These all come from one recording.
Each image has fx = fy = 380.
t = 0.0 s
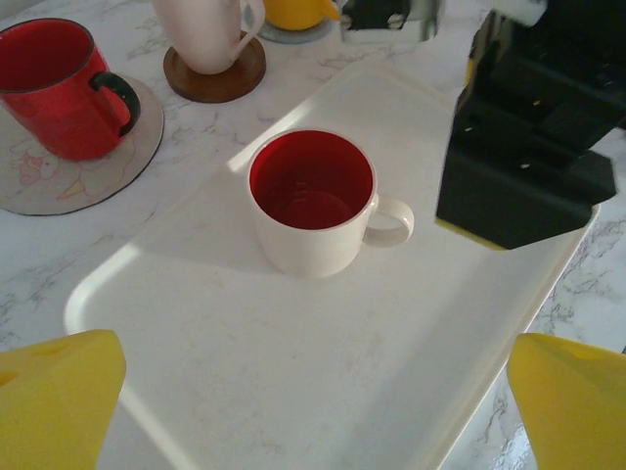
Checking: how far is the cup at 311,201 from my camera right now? 32.2 centimeters.
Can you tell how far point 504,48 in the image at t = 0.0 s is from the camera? 12.1 centimeters.
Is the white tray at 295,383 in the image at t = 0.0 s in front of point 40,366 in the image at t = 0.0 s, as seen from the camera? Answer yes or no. No.
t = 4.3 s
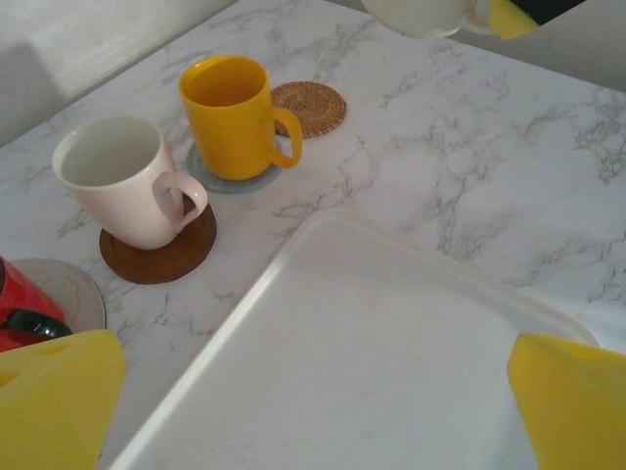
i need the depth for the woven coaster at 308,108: 47.6 centimeters.
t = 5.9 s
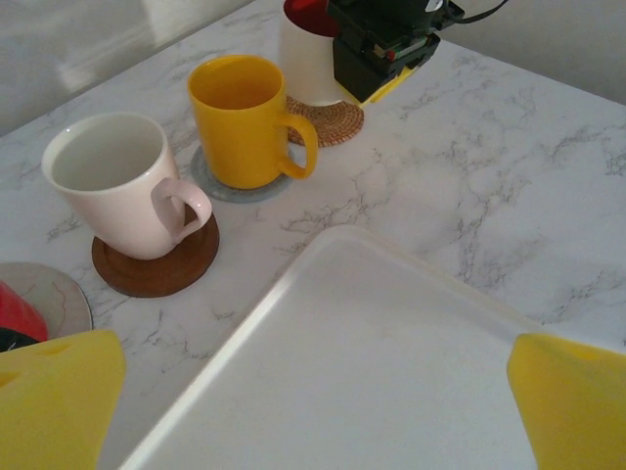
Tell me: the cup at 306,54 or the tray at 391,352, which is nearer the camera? The tray.
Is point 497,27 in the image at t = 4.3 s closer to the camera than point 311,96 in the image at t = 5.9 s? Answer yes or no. Yes.
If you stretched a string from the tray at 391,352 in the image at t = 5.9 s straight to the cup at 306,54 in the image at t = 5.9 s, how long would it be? 26.7 centimeters.
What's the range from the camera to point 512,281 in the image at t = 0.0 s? 29.6 centimeters.
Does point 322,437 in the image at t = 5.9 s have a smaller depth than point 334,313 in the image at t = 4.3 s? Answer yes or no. Yes.
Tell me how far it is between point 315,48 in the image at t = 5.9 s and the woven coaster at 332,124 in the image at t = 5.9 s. 11.2 centimeters.
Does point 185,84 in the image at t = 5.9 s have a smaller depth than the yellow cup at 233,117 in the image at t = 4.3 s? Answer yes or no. No.
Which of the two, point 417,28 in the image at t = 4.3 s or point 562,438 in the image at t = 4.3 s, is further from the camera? Point 417,28 in the image at t = 4.3 s.
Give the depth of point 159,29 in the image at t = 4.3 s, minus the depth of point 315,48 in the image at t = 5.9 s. 23.0 centimeters.
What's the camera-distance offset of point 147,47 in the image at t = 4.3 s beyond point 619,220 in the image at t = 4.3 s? 18.7 centimeters.
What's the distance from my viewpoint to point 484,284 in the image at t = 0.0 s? 29.6 centimeters.
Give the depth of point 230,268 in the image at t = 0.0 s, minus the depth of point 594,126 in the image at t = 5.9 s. -15.2 centimeters.
